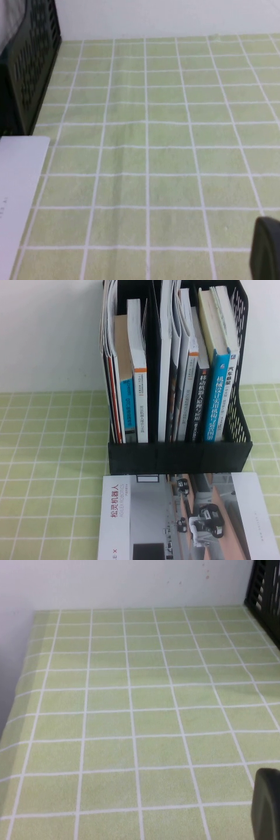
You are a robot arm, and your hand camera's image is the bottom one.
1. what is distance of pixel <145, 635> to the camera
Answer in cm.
51.0 centimeters.
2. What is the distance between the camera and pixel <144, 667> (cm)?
44.3 centimeters.
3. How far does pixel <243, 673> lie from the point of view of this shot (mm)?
434 millimeters.
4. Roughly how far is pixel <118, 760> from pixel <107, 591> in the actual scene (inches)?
13.1 inches.
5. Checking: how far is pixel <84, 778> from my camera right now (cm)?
30.4 centimeters.
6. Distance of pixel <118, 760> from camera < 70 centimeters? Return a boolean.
True
